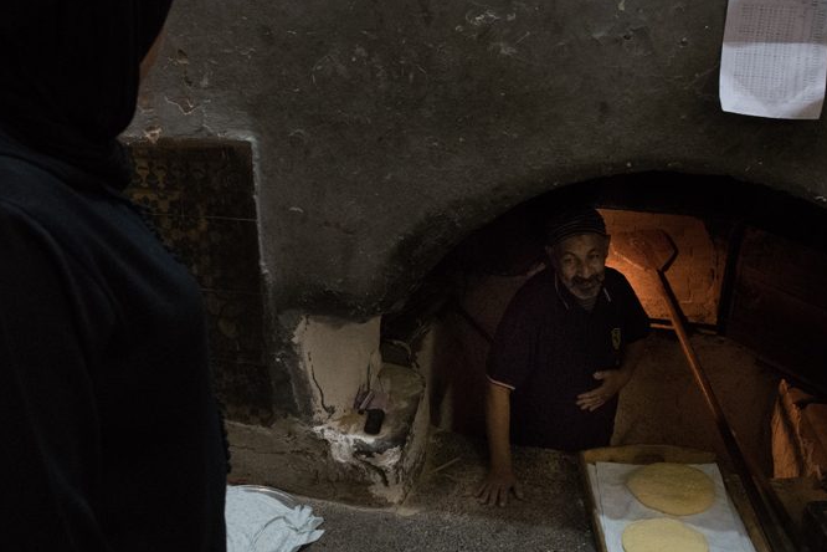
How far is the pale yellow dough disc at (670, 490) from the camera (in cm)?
281.9
